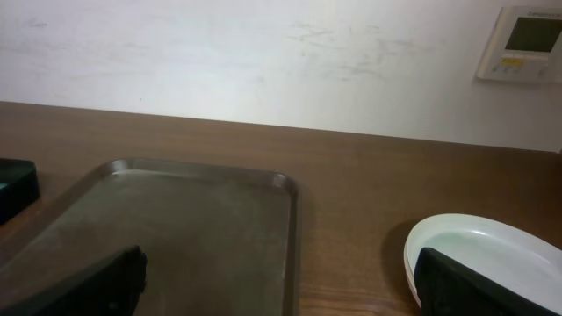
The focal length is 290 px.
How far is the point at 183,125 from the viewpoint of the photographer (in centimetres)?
60.4

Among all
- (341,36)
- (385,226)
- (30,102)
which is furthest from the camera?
(30,102)

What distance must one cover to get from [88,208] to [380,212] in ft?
1.255

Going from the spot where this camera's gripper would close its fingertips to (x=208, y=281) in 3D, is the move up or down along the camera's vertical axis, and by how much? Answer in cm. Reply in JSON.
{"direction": "down", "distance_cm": 8.6}

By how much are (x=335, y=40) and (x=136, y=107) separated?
0.459 meters

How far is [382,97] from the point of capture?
587mm

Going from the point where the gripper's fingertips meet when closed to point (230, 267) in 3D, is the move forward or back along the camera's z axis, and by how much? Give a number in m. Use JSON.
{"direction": "forward", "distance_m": 0.197}

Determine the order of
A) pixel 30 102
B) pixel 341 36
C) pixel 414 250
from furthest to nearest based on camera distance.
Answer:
pixel 30 102 > pixel 341 36 > pixel 414 250

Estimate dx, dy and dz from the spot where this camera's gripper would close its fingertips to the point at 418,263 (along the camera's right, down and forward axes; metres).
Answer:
(0.046, 0.000, -0.002)

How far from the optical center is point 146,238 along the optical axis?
32.0 centimetres

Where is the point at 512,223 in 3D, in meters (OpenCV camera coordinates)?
(0.321, 0.091, 0.387)

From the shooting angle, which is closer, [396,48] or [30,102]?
[396,48]

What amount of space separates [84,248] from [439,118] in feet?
2.124

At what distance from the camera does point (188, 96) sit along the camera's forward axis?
62.6 centimetres

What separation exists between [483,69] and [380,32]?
0.689ft

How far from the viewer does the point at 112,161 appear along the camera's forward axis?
43.6 cm

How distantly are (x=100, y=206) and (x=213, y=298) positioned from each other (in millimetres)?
208

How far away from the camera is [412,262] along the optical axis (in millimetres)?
291

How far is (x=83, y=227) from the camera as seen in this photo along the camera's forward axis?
1.081ft

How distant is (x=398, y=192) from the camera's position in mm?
435

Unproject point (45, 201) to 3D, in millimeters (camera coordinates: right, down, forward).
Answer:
(-305, 58, 368)

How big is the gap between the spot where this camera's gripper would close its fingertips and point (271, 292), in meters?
0.197

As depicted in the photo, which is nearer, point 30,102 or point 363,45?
point 363,45

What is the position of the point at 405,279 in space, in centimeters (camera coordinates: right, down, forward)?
(13.1, 12.7, 29.3)

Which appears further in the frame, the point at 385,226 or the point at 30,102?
the point at 30,102

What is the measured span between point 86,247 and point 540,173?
725mm

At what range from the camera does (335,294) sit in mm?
272
